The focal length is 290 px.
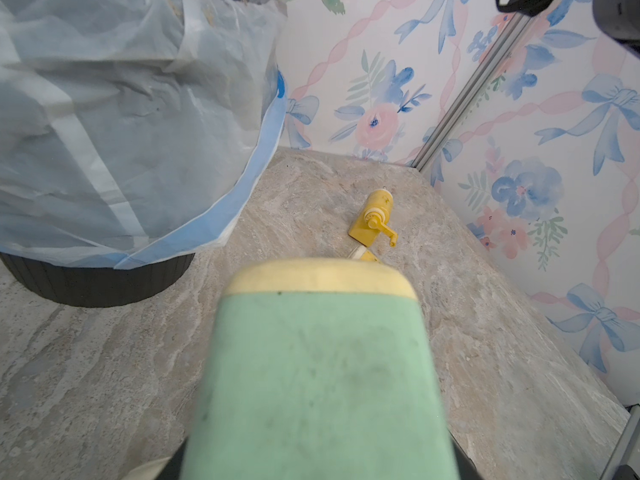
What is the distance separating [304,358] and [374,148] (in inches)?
32.37

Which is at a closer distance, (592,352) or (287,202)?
(287,202)

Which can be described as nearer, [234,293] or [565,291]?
[234,293]

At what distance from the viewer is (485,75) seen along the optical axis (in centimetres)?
76.6

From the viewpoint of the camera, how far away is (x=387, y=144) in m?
0.833

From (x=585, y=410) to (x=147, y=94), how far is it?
2.442ft

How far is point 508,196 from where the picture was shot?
0.754m

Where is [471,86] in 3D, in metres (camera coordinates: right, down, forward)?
(0.417, -0.395, 0.793)

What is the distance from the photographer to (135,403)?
24.9 cm

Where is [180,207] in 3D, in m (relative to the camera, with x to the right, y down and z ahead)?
(-0.099, -0.021, 0.200)

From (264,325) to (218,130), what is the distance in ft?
0.481

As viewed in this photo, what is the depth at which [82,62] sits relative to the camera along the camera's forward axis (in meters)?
0.110

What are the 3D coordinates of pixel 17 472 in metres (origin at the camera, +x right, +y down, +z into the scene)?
(-0.214, 0.154, 0.197)

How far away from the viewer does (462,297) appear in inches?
22.18

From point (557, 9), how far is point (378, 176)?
51.2cm

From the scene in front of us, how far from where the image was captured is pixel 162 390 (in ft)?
0.863

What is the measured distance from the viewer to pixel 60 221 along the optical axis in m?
0.168

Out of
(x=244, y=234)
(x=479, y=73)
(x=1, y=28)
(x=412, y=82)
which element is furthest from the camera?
(x=479, y=73)

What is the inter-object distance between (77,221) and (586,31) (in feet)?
3.043

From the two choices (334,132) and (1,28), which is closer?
(1,28)

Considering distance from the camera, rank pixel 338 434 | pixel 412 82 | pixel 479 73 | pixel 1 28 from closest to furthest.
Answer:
pixel 338 434
pixel 1 28
pixel 412 82
pixel 479 73

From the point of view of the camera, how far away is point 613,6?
0.539 feet

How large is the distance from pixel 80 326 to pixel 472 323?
0.574 metres
